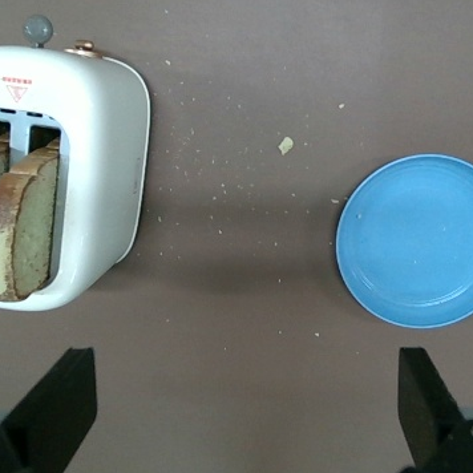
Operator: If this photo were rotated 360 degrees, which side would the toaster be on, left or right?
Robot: left
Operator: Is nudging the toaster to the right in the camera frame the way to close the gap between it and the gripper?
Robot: yes
